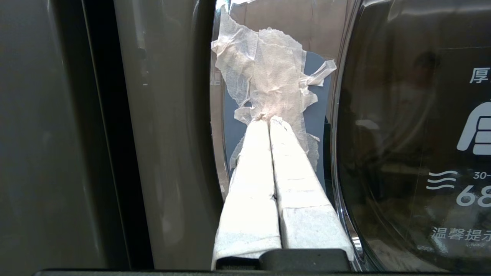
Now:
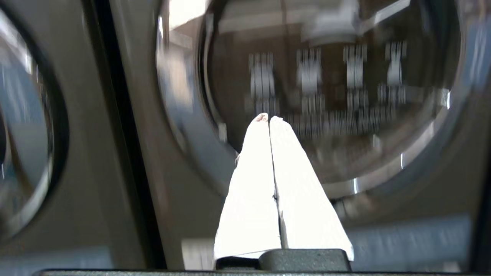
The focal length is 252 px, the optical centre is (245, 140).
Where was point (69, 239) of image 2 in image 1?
out of view
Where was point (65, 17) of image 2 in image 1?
out of view
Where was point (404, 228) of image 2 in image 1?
out of view
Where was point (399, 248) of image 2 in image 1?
out of view
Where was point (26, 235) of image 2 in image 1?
out of view
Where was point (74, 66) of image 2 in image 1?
out of view
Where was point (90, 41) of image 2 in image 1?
out of view
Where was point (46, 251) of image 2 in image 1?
out of view
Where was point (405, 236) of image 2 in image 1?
out of view
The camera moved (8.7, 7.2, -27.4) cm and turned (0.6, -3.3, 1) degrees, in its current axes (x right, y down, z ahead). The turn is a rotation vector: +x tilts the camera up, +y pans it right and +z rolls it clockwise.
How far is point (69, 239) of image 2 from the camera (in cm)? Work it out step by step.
Same point in image 1: out of view, so can't triangulate
Depth by eye ≈ 46.8 cm
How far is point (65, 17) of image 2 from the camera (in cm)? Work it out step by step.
Same point in image 1: out of view, so can't triangulate
Depth by eye ≈ 35.0 cm
